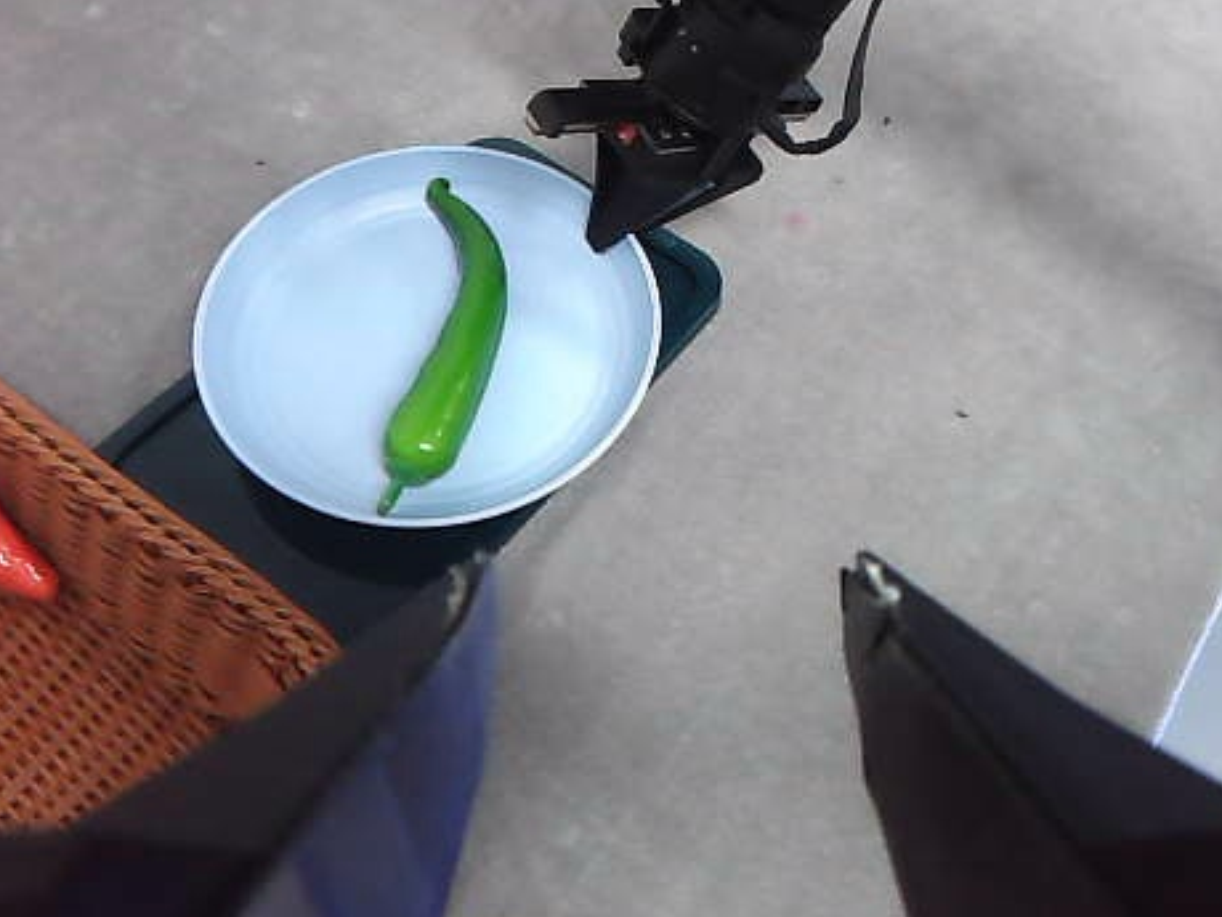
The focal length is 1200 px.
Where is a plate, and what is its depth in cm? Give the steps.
Position in the image: (325, 304)
Opposite edges: (195, 337), (657, 337)
Apparent span = 657 − 195 = 462 px
Actual span ≈ 20.0 cm
Distance = focal length × actual span ÷ apparent span = 1200 × 20.0 ÷ 462 = 51.9 cm
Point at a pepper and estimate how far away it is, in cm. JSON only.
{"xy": [426, 431], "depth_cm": 50.2}
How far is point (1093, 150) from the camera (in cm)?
63.9
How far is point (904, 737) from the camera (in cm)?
10.8
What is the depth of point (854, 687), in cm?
12.4
